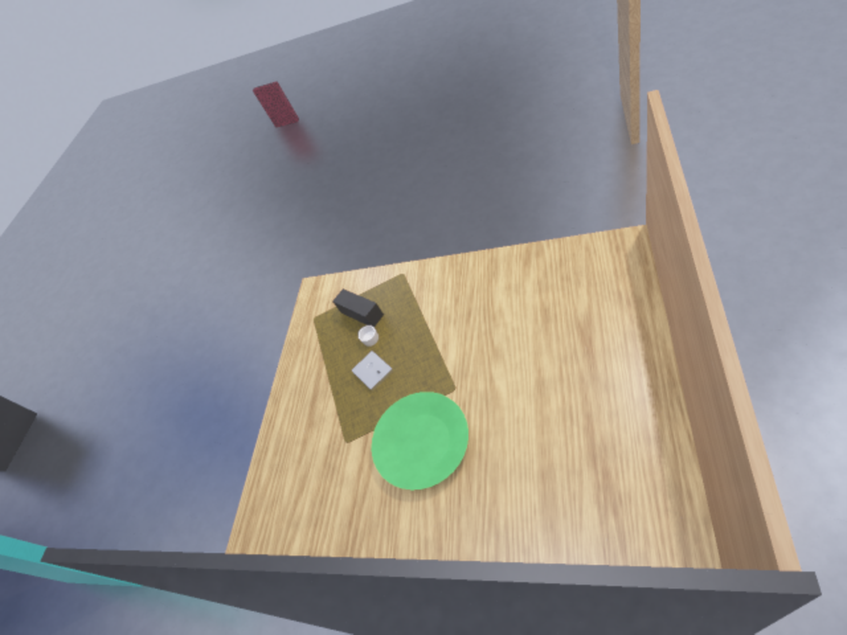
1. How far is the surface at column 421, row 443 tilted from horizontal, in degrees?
0 deg
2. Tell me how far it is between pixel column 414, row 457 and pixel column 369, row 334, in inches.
15 in
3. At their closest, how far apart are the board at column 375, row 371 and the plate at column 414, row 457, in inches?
3 in
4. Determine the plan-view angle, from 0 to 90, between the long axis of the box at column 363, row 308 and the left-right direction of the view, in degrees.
36 deg
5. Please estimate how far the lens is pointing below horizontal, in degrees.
50 deg
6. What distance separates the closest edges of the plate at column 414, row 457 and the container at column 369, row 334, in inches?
8 in
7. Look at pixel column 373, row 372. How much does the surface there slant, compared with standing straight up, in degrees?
88 deg
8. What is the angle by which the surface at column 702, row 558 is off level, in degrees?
0 deg
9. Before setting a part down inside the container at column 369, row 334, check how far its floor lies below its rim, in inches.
1 in
